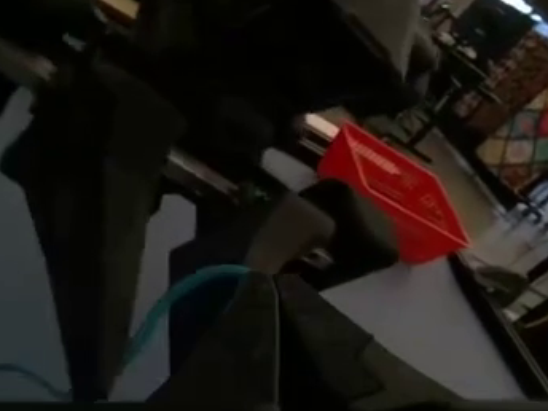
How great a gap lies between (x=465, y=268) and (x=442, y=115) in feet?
13.80

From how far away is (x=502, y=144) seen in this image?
15.271ft

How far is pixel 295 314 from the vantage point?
85 millimetres

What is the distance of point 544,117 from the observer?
446.5cm

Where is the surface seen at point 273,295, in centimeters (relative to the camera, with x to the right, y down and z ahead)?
(0.0, 1.6, 9.3)

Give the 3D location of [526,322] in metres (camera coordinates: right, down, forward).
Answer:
(1.092, 0.512, 2.364)

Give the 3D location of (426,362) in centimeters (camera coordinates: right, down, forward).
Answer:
(12.0, 12.6, 42.7)

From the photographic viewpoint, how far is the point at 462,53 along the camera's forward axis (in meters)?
4.29

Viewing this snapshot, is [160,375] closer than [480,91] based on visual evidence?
Yes

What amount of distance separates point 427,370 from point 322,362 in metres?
0.39

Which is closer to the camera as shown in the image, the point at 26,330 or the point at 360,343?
the point at 360,343

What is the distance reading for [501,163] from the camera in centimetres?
458.2

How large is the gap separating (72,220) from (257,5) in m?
0.08

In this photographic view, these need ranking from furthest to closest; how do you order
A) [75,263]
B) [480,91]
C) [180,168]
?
[480,91] > [180,168] > [75,263]

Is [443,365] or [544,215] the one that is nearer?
[443,365]

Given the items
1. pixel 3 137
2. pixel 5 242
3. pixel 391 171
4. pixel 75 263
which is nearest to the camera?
pixel 75 263

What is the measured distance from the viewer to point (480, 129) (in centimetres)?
483.1

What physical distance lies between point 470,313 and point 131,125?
1.706 ft

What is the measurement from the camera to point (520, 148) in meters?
4.51

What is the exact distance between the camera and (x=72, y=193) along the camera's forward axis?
127 millimetres

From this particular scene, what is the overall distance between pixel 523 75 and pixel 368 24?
4.94 meters

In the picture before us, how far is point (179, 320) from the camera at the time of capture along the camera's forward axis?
149 mm

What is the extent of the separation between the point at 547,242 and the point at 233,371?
404.5cm
